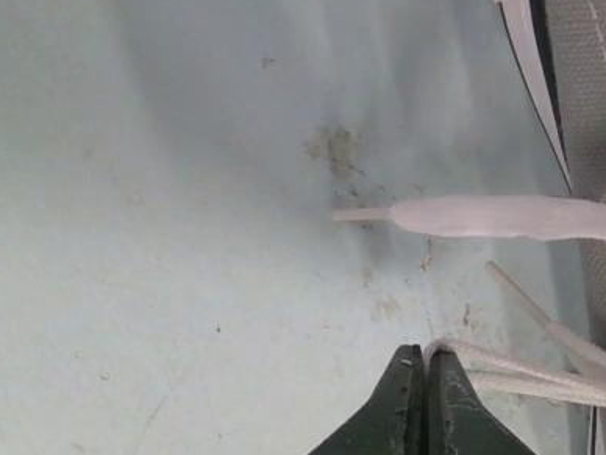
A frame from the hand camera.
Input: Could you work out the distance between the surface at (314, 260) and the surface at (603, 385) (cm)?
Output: 7.5 cm.
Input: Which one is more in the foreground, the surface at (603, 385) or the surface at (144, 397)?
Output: The surface at (603, 385).
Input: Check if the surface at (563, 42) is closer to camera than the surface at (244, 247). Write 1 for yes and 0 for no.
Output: 1
